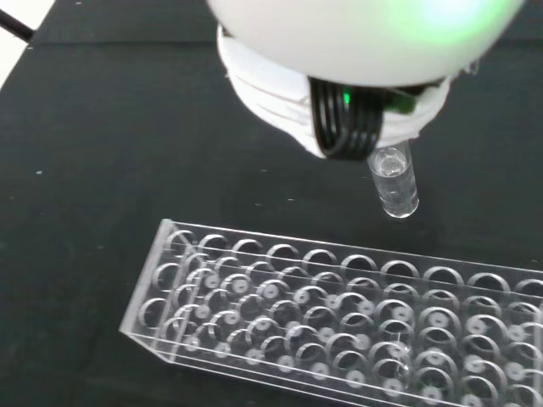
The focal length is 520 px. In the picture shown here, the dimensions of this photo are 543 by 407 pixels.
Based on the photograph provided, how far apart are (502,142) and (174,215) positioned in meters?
0.27

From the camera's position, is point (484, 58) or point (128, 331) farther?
point (484, 58)

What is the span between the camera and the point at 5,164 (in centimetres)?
50.7

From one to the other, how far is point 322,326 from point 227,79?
268mm

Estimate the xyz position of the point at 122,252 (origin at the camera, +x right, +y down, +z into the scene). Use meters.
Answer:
(-0.124, 0.040, 0.427)

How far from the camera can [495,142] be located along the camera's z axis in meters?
0.41

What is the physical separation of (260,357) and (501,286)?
0.17 m

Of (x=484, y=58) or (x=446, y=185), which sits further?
(x=484, y=58)

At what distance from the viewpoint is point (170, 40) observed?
1.817 ft

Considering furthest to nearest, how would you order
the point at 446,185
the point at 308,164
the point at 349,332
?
the point at 308,164 → the point at 446,185 → the point at 349,332

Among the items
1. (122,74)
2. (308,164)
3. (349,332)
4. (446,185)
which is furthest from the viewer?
(122,74)

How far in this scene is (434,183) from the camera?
15.77 inches

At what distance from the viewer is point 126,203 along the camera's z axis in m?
0.45

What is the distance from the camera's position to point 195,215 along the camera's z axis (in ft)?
1.42

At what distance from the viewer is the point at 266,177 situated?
43.6 cm

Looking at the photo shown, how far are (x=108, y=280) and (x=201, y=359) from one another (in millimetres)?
109

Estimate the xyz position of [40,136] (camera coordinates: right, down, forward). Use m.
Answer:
(-0.232, -0.068, 0.518)

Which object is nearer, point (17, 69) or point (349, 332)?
point (349, 332)

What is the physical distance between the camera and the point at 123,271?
16.44 inches

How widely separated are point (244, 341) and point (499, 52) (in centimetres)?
32.7

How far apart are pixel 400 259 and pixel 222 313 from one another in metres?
0.13

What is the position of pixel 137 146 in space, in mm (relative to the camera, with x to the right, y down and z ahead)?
(-127, -54, 485)

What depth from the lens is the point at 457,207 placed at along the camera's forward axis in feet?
1.27
